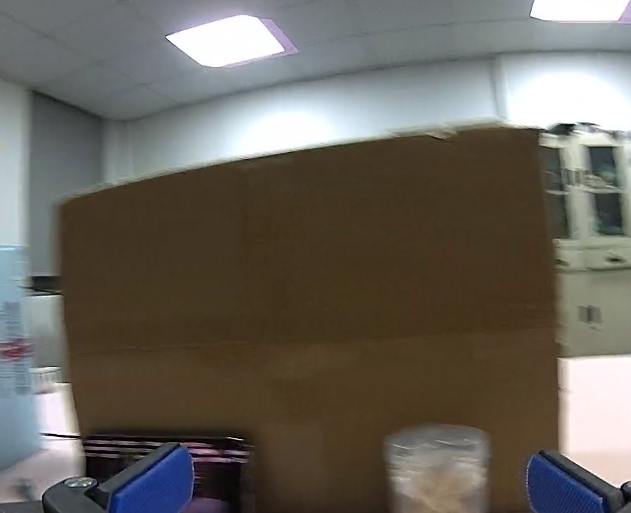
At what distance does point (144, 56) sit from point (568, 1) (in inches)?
115.14

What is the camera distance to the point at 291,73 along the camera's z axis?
414.8 cm

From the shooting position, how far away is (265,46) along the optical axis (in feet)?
11.785

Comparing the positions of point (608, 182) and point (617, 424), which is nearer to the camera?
point (617, 424)

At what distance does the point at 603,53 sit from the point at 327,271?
4340 millimetres

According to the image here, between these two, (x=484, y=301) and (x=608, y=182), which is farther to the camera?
(x=608, y=182)

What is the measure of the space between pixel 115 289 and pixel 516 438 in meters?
0.339

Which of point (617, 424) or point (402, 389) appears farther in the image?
point (617, 424)

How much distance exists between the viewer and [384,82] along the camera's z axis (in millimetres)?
4142

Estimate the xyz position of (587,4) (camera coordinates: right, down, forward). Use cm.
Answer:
(174.4, -175.5, 289.3)

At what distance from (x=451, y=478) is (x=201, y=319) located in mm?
219

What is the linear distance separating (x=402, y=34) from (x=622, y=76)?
1836 millimetres

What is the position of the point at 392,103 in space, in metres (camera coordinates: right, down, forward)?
(0.600, -1.244, 4.115)

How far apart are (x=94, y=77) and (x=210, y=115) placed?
1.165 metres

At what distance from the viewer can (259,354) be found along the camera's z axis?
0.387m

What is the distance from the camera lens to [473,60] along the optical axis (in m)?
3.958

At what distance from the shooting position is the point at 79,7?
2.643 meters

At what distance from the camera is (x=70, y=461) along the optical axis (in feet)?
1.803

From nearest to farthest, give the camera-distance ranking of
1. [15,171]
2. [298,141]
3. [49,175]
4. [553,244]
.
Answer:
[553,244], [15,171], [49,175], [298,141]

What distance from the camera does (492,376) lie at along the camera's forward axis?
0.340 metres

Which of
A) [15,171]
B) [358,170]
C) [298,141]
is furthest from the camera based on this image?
[298,141]

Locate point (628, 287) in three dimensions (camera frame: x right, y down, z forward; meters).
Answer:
(2.196, 0.161, 3.244)

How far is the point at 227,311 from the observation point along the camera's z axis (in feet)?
1.296
